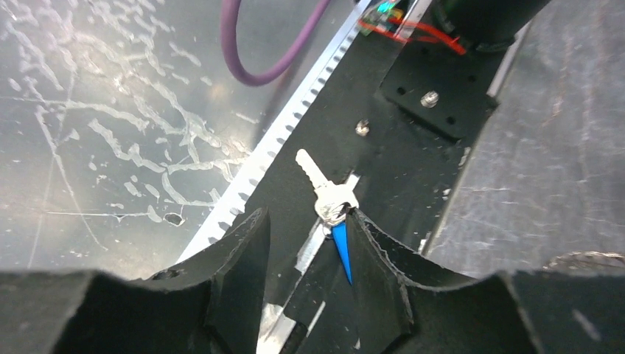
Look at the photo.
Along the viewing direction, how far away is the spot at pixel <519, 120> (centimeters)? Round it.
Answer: 24 centimeters
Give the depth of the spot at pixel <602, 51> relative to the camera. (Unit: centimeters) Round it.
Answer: 26 centimeters
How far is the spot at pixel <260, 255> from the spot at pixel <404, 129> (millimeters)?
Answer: 152 millimeters
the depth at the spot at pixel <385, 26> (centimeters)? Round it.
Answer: 24 centimeters
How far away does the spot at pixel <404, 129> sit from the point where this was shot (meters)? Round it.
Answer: 0.22 meters
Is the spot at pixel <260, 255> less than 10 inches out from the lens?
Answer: yes
